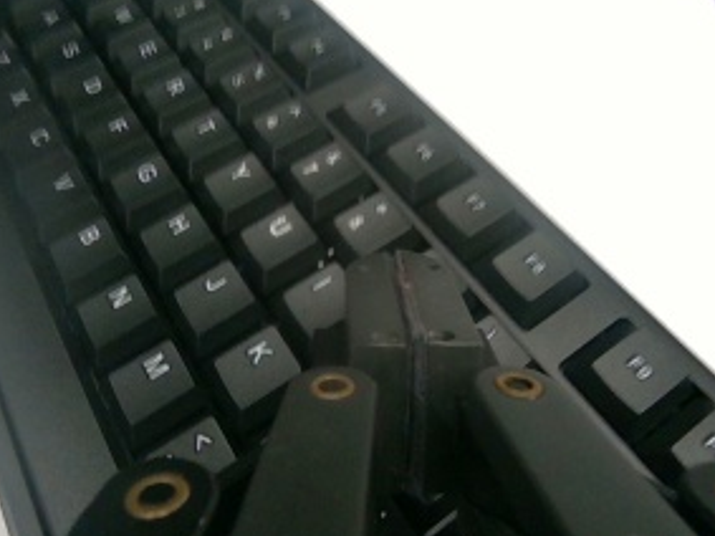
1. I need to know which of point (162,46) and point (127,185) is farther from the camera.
Point (162,46)
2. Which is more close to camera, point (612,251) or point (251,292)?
Point (251,292)
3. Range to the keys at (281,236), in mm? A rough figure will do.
~122 millimeters
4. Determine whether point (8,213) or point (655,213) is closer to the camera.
Point (8,213)
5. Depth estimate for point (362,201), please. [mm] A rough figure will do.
~129 millimeters
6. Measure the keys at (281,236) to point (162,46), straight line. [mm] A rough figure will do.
~77 millimeters
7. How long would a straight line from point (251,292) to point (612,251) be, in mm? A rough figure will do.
~95 millimeters
